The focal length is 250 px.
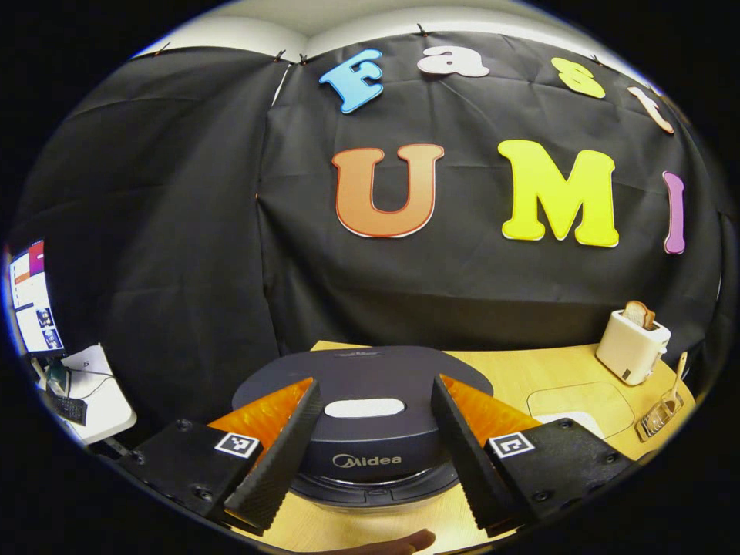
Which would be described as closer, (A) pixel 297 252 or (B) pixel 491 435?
(B) pixel 491 435

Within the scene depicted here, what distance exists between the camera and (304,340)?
0.769 meters

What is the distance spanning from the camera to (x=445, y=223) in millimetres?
543

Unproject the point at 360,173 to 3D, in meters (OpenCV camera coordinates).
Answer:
(-0.029, -0.312, 0.595)

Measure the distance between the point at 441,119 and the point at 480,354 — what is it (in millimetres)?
718

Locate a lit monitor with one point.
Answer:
(32,296)

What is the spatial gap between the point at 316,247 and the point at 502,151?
551 millimetres

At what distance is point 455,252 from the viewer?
54.4cm

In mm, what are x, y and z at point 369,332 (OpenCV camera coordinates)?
(-2, 177, 674)

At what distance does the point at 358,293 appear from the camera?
63.9cm

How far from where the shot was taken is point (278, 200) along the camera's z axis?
65.6 cm

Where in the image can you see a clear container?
(577, 402)

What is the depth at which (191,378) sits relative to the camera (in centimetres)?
58.0

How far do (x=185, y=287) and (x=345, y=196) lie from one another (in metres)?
0.551

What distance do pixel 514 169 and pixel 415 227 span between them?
29.5cm

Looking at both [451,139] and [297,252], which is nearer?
[451,139]

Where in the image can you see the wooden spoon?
(679, 371)

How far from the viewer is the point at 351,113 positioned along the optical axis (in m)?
0.587

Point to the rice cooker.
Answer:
(372, 462)

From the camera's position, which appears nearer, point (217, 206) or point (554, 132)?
point (554, 132)

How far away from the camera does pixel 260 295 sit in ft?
2.385
